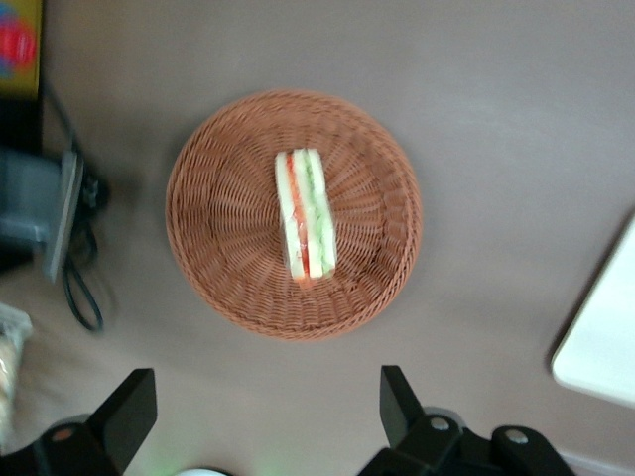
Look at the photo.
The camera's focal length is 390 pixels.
Width-wise, the reddish-brown woven basket comes in at 28.9 centimeters.
The distance from the camera to the reddish-brown woven basket is 49.8 centimeters.
